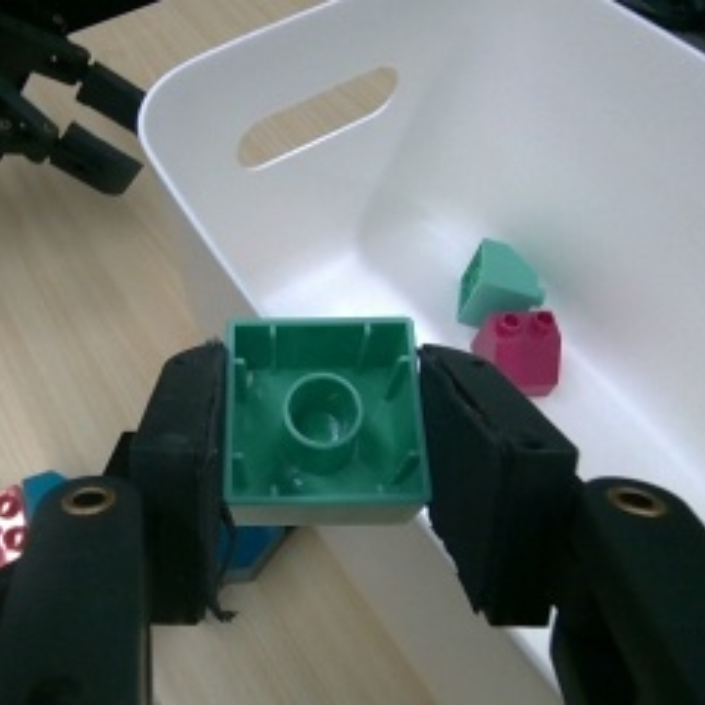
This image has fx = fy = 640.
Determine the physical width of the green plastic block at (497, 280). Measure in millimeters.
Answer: Just about 32 mm.
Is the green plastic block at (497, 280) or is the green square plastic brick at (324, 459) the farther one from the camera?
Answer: The green plastic block.
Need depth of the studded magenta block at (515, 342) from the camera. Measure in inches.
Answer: Maybe 11.4 in.
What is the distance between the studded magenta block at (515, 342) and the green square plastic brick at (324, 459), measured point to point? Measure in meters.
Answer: Straight line: 0.222 m.
